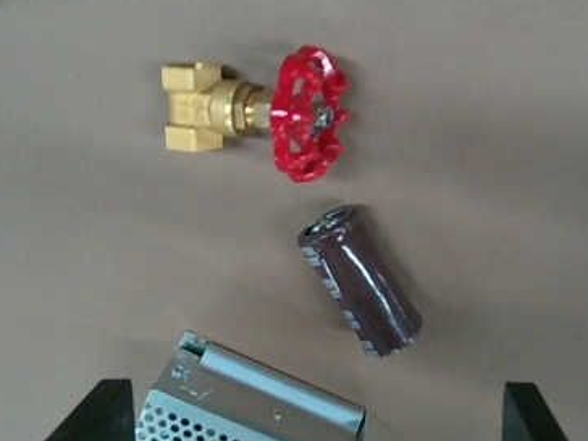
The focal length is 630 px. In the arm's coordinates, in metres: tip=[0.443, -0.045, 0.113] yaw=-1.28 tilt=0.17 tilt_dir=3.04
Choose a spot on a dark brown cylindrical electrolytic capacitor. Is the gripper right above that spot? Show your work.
Dark brown cylindrical electrolytic capacitor: pixel (340, 246)
Spot straight below the gripper: (347, 275)
Error right in the image: about -0.003 m
Error up in the image: about 0.012 m
Image right, in the arm's axes = (cos(yaw), sin(yaw)) = (cos(-1.28), sin(-1.28)) = (0.287, -0.958)
Image up, in the arm's axes = (-sin(yaw), cos(yaw)) = (0.958, 0.287)
Move = error right * image right + error up * image up = -0.003 * (0.287, -0.958) + 0.012 * (0.958, 0.287) = (0.011, 0.006) m
New position = tip + move = (0.443, -0.045) + (0.011, 0.006) = (0.454, -0.039) m
Distance to move = sqrt(0.011^2 + 0.006^2) = 0.013 m
Lined up (within 0.02 m)? 0.013 < 0.02, so yes
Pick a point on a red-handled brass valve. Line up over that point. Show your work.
Red-handled brass valve: pixel (214, 107)
Spot straight below the gripper: (347, 275)
Error right in the image: about -0.051 m
Error up in the image: about 0.069 m
Image right, in the arm's axes = (cos(yaw), sin(yaw)) = (cos(-1.28), sin(-1.28)) = (0.287, -0.958)
Image up, in the arm's axes = (-sin(yaw), cos(yaw)) = (0.958, 0.287)
Move = error right * image right + error up * image up = -0.051 * (0.287, -0.958) + 0.069 * (0.958, 0.287) = (0.051, 0.069) m
New position = tip + move = (0.443, -0.045) + (0.051, 0.069) = (0.494, 0.024) m
Distance to move = sqrt(0.051^2 + 0.069^2) = 0.086 m
Lined up before the move (within 0.02 m)? 0.086 >= 0.02, so no
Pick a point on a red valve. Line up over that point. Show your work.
Red valve: pixel (307, 115)
Spot straight below the gripper: (347, 275)
Error right in the image: about -0.012 m
Error up in the image: about 0.068 m
Image right, in the arm's axes = (cos(yaw), sin(yaw)) = (cos(-1.28), sin(-1.28)) = (0.287, -0.958)
Image up, in the arm's axes = (-sin(yaw), cos(yaw)) = (0.958, 0.287)
Move = error right * image right + error up * image up = -0.012 * (0.287, -0.958) + 0.068 * (0.958, 0.287) = (0.062, 0.031) m
New position = tip + move = (0.443, -0.045) + (0.062, 0.031) = (0.505, -0.014) m
Distance to move = sqrt(0.062^2 + 0.031^2) = 0.069 m
Lined up before the move (within 0.02 m)? 0.069 >= 0.02, so no
